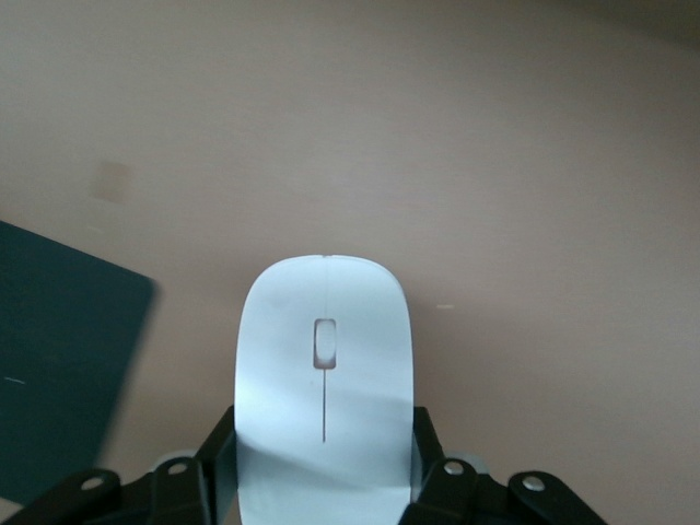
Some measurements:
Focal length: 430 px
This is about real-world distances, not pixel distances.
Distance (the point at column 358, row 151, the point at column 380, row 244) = 68mm
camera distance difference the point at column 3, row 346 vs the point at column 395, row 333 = 195mm
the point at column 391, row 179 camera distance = 304mm
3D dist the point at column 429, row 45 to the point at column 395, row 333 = 242mm
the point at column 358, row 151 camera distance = 304mm
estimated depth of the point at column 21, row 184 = 319mm
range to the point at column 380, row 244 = 308mm
